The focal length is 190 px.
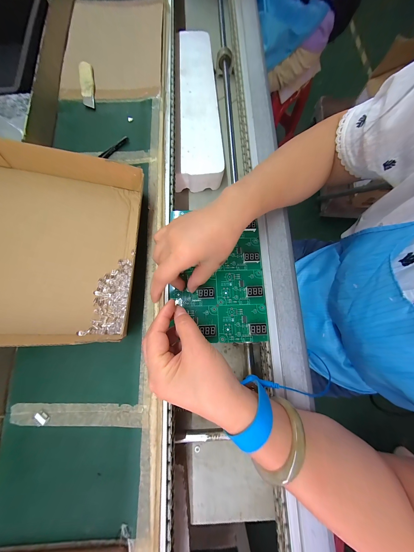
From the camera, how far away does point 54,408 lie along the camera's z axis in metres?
0.232

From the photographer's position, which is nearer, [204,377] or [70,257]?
[204,377]

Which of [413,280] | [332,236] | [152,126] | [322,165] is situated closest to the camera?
[413,280]

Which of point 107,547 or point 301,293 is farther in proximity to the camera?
point 301,293

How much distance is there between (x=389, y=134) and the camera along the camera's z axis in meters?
0.188

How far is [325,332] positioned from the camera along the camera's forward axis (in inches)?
13.15

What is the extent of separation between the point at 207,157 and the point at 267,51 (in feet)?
1.784

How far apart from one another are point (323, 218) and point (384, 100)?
1033 millimetres

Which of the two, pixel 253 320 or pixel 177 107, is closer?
pixel 253 320

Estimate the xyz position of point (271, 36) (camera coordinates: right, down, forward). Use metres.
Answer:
(0.198, -0.739, 0.572)

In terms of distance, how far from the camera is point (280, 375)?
0.245 meters

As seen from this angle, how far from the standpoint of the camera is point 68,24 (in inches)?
15.60

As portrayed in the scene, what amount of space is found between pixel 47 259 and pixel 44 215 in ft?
0.200

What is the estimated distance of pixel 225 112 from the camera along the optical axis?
1.578 ft

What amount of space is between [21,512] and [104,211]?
36.9cm

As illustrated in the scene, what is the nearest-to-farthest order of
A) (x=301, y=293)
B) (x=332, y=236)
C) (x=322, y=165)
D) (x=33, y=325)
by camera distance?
1. (x=33, y=325)
2. (x=322, y=165)
3. (x=301, y=293)
4. (x=332, y=236)

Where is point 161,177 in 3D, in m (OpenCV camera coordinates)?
(-0.075, -0.162, 0.306)

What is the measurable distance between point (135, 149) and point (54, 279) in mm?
245

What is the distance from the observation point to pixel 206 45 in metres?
0.471

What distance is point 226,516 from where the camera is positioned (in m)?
0.302

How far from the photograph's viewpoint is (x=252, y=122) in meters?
0.338

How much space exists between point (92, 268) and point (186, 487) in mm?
375

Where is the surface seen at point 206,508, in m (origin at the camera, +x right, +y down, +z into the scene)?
(0.000, 0.378, 0.302)
